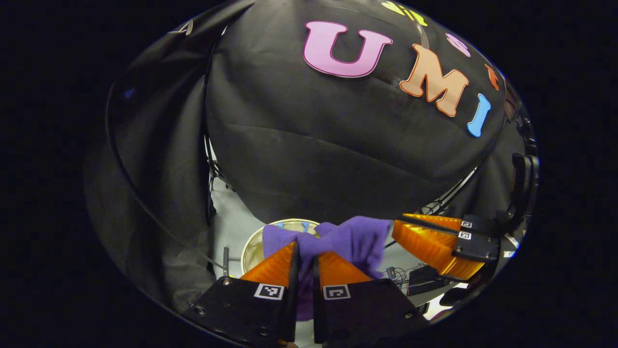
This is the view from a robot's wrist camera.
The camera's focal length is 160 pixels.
Give the depth of the point at 287,285 relative to the camera. I need it in cm. 7.3 cm
Depth reading at the black cloth wall located at 338,159, in cm? 56.5 cm
Work out whether the point at 259,70 or the light floor located at 231,217 is the more distant one. The light floor located at 231,217
What distance separates the point at 254,273 from the camera, in cm? 8.5 cm
So how far away from us is the point at 367,129 in this picture, in cm? 47.5 cm
